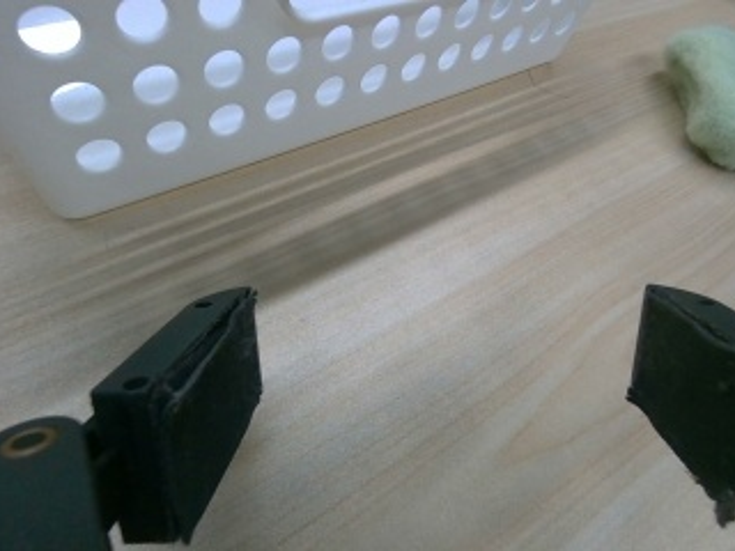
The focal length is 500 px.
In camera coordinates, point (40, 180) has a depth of 11.4 cm.
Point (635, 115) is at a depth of 19.8 cm.
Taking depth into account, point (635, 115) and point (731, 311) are 15.2 cm apart.
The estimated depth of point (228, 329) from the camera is 8.1 cm.
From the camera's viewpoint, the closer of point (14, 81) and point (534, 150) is point (14, 81).
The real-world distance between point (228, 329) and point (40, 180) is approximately 6.6 cm.
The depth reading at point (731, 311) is 7.5 cm.
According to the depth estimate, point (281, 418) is 11.2 cm from the camera.
